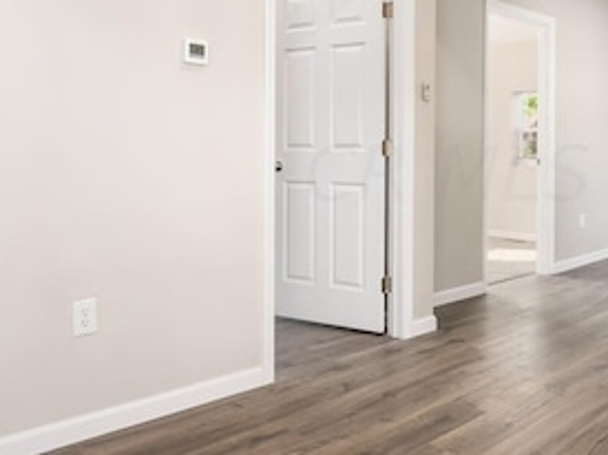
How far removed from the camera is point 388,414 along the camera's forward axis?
8.23ft

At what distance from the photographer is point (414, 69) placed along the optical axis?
10.8 ft

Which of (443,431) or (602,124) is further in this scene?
(602,124)

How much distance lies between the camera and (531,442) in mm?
2156

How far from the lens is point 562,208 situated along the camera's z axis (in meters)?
5.19

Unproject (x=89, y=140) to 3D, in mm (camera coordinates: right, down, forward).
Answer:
(-727, -324, 2444)

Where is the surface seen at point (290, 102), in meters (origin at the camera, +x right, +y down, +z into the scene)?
(-0.05, -0.77, 3.86)

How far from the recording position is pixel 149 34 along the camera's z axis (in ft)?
8.29

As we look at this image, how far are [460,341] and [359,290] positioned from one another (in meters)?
0.64

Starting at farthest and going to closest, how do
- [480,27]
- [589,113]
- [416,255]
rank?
[589,113]
[480,27]
[416,255]

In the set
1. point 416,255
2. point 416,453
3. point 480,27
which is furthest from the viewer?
point 480,27

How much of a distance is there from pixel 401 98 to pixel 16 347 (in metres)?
2.02

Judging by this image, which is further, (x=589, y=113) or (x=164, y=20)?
(x=589, y=113)

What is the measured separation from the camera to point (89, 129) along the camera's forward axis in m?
2.44

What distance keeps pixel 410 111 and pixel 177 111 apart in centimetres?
127

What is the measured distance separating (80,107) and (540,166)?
3.74 meters

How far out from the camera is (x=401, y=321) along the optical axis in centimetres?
347

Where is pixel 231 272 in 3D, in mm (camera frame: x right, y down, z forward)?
(-276, 182, 2828)

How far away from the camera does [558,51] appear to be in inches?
198

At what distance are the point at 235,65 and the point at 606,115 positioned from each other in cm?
435

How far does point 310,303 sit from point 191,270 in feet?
4.27

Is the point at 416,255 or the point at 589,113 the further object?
the point at 589,113

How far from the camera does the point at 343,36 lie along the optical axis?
138 inches
